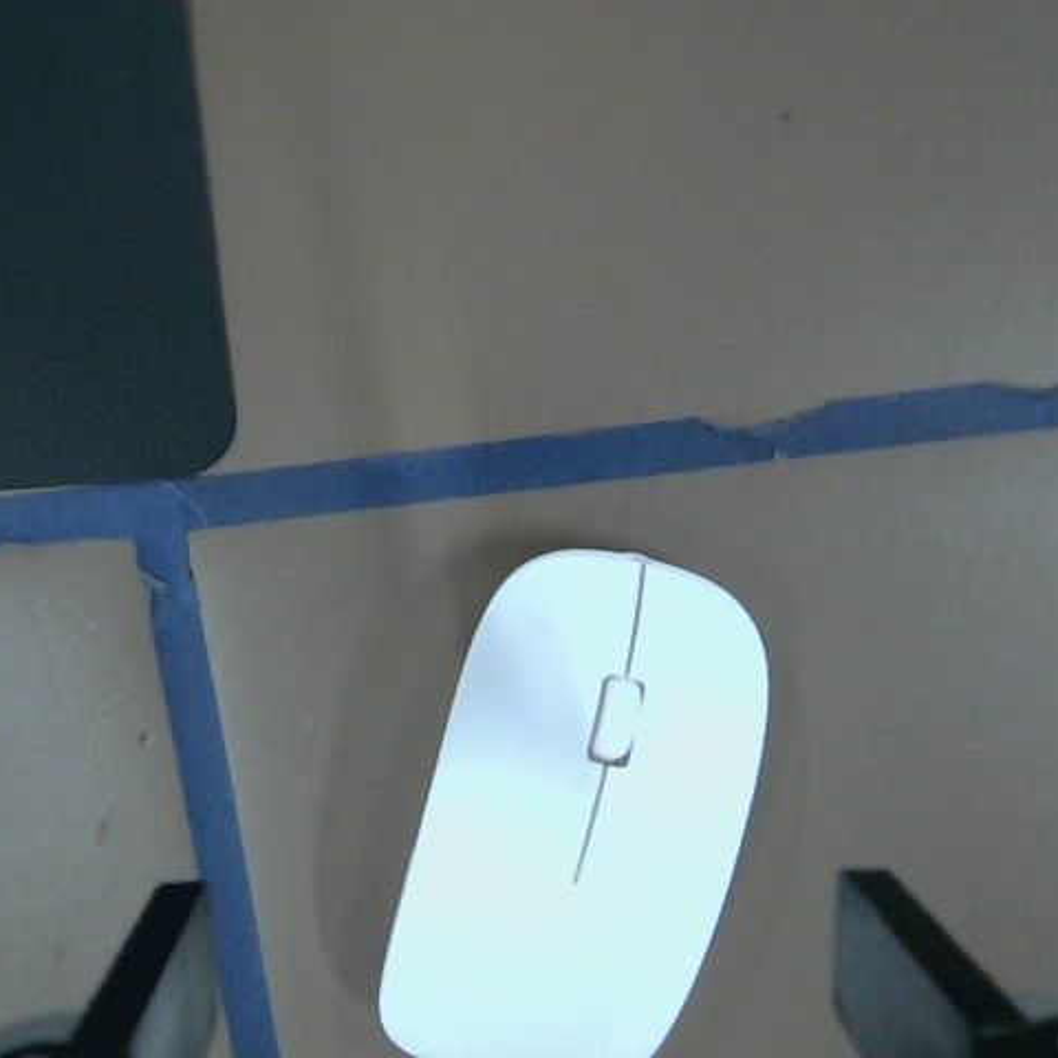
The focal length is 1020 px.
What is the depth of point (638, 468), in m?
0.19
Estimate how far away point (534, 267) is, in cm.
18.1
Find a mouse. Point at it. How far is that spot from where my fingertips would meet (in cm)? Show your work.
Where the fingertips would meet: at (518, 905), depth ≈ 16.0 cm
Mouse: at (591, 792), depth ≈ 18.6 cm
Ahead = object depth - fingertip depth = 18.6 - 16.0 = 2.6 cm
Right of the fingertips ≈ 1.5 cm
Down from the fingertips ≈ -1.1 cm
Distance = sqrt(ahead^2 + right^2 + down^2) = sqrt(2.6^2 + 1.5^2 + (-1.1)^2) = 3.2 cm
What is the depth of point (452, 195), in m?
0.18
